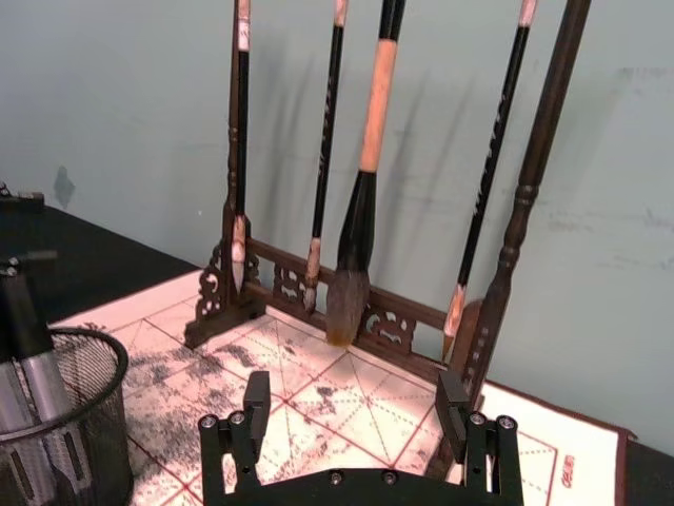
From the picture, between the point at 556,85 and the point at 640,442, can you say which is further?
the point at 640,442

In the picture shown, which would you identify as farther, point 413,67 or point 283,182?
point 283,182

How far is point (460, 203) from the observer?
382 mm

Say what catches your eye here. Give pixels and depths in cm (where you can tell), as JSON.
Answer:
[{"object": "black wire-mesh pen holder", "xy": [64, 426]}, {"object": "tall dark wooden brush rack", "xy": [417, 313], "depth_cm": 30.5}, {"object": "water-based marker", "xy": [22, 328]}]

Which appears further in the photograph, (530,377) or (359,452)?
(530,377)

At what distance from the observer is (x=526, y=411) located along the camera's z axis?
0.361 metres

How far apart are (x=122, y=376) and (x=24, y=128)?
2.397ft

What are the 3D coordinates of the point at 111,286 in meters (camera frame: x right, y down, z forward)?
(-0.267, 0.039, 0.492)

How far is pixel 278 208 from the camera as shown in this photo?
491mm

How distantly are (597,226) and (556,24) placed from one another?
160 millimetres

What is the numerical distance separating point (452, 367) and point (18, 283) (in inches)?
10.70

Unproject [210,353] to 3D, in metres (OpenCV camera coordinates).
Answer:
(-0.118, 0.095, 0.393)

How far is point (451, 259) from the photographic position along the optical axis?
0.399m

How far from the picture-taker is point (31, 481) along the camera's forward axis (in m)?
0.190

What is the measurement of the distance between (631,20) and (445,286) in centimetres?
25.0

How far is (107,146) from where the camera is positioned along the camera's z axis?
0.622m

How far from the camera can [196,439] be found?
297 mm

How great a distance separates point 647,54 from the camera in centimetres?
29.1
